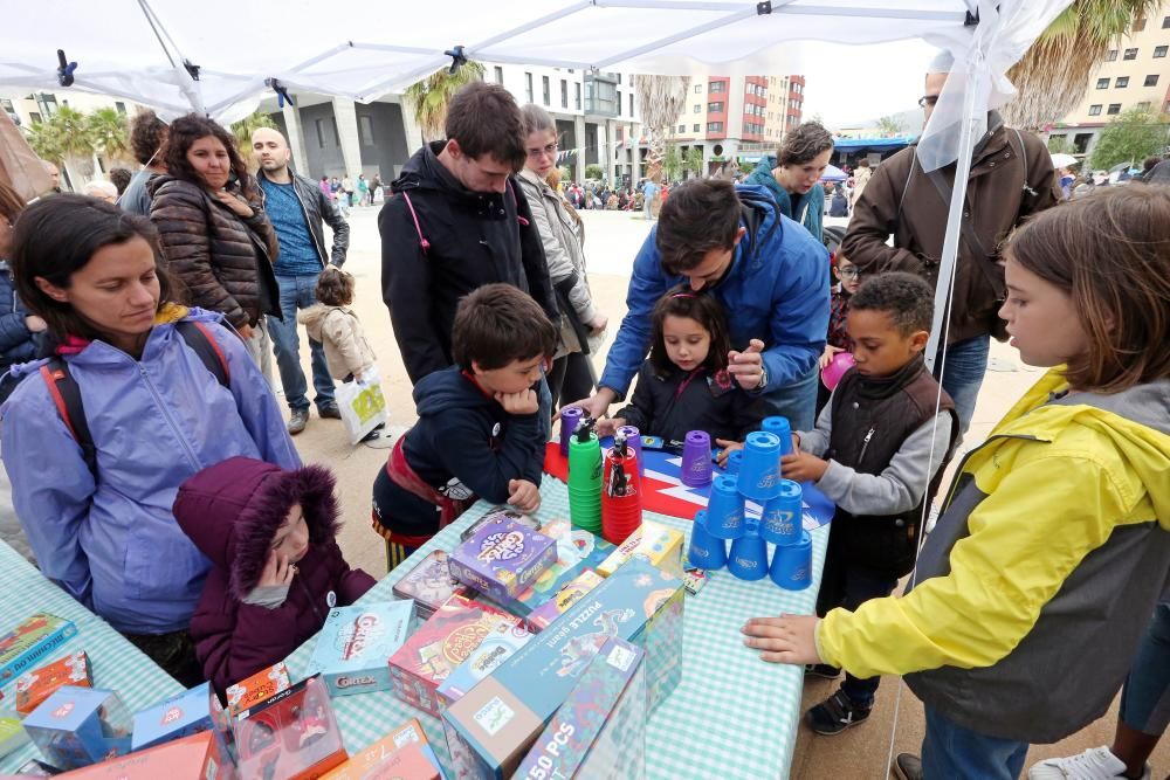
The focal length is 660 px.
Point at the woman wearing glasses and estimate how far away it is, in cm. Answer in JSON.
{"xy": [561, 259], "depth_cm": 213.0}
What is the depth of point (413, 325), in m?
1.570
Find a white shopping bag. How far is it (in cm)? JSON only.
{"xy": [362, 405], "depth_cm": 264.7}
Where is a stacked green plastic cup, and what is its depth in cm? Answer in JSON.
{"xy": [585, 480], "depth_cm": 112.9}
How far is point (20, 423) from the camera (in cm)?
102.1
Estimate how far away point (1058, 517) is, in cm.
74.7
